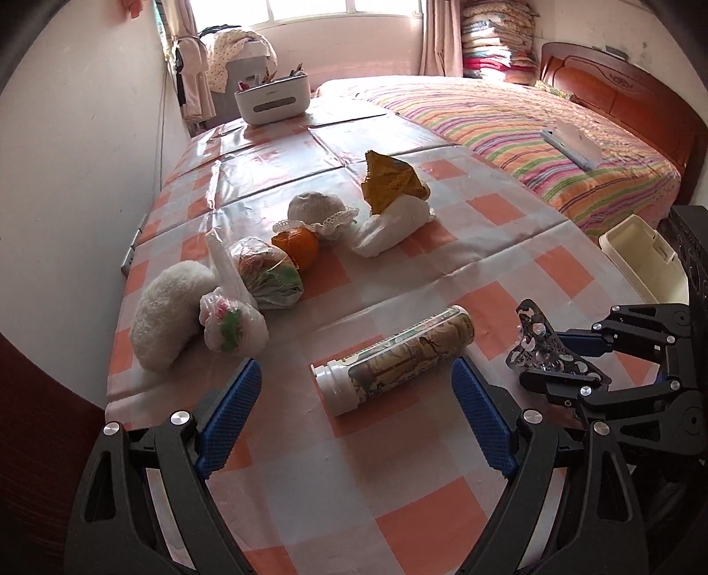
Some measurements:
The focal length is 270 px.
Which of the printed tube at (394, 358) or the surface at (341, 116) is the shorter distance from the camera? printed tube at (394, 358)
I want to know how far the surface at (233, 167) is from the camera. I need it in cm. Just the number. 43.7
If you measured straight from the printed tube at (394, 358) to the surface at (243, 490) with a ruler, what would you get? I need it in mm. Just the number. 129
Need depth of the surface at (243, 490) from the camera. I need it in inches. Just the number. 5.0
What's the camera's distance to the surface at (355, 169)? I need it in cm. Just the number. 36.5
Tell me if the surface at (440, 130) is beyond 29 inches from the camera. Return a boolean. False
